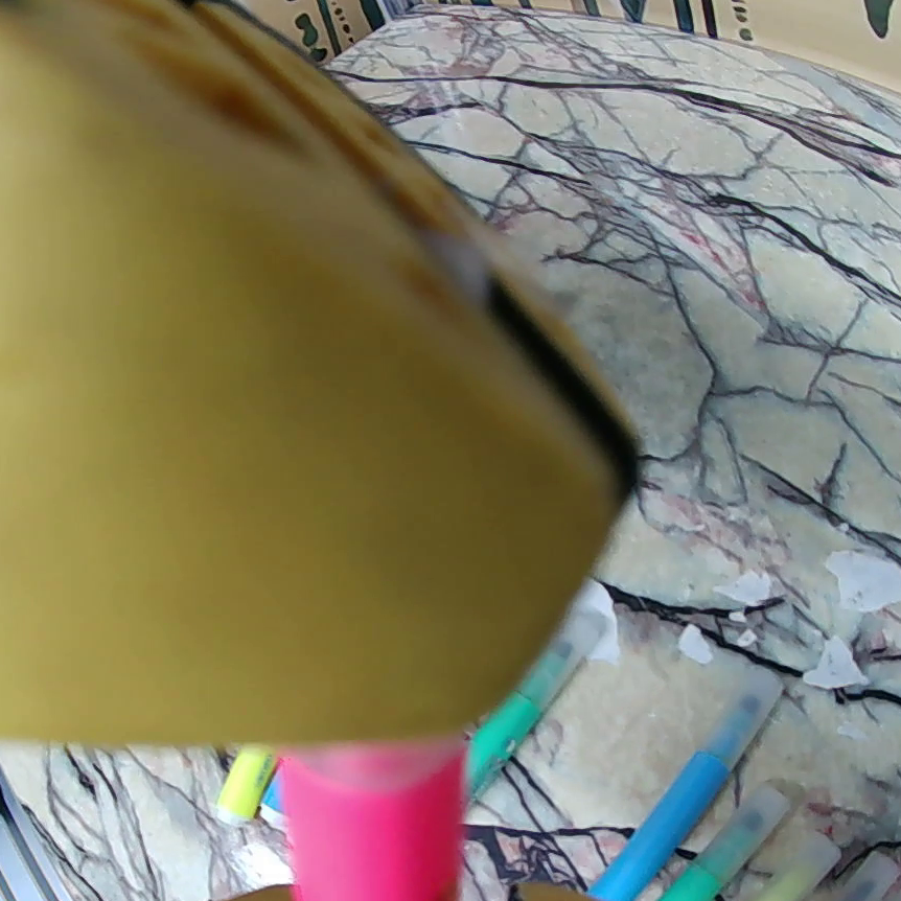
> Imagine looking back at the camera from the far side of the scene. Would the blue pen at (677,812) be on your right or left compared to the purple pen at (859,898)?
Right.
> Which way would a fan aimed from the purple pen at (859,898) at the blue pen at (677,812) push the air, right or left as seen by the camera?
Left.
